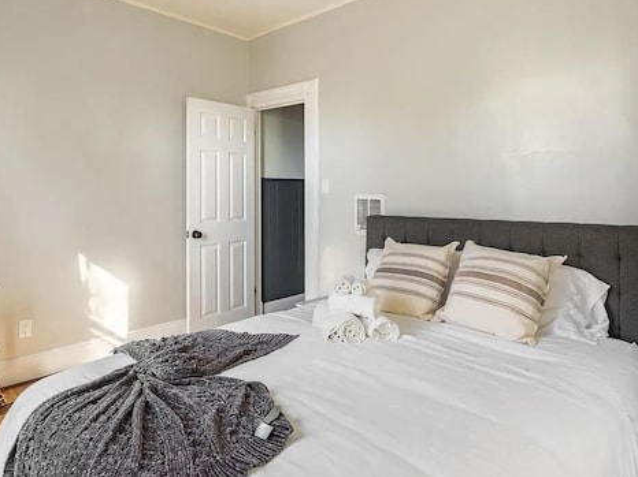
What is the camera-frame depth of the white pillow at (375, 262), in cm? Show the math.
Edges: (376, 248), (367, 279)
Actual size parallel to the image plane: about 20.3 cm
Apparent size = sqrt((376 - 367)^2 + (279 - 248)^2) = 32 px
Focal length: about 440 px
Distance from the camera = focal length * actual size / apparent size = 440 * 20.3 / 32 = 279.1 cm
